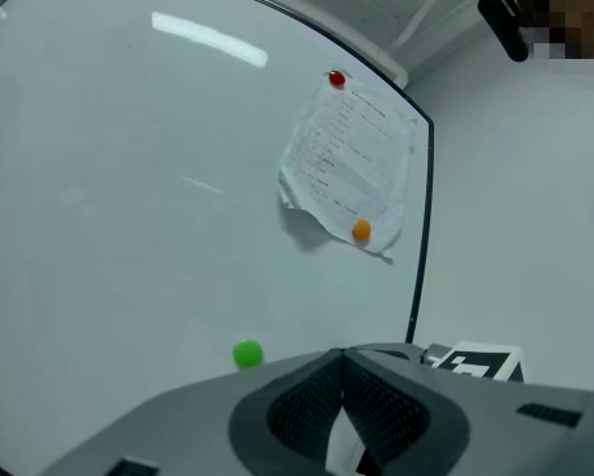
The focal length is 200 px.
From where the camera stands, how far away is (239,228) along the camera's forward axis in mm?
209

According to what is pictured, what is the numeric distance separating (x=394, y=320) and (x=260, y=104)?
1.206 ft

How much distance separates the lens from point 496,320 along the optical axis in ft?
1.739

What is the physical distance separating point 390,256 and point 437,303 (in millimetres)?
842

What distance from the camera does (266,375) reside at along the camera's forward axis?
0.078 m

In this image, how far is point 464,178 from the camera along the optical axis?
2.875 ft

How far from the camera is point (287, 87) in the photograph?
250 mm

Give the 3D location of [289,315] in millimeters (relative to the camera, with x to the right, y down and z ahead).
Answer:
(-11, 88, 217)

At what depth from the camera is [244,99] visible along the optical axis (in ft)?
0.738

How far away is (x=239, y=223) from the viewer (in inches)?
8.25

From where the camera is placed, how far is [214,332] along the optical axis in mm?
186

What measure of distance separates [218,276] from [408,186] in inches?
13.17

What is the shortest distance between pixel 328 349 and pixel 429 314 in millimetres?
924

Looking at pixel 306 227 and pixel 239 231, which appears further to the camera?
pixel 306 227

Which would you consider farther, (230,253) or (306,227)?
(306,227)

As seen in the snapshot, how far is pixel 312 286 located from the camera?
232 mm

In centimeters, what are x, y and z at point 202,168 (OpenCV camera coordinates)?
(-10.0, -7.2, 20.1)

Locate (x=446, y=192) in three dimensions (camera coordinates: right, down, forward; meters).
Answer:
(0.891, -0.299, 0.976)

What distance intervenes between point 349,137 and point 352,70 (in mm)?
169

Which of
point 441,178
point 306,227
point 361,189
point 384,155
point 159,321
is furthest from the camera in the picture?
point 441,178

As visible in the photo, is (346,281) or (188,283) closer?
(188,283)

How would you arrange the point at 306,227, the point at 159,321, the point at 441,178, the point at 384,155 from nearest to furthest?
the point at 159,321 → the point at 306,227 → the point at 384,155 → the point at 441,178

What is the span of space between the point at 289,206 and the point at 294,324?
0.134 meters
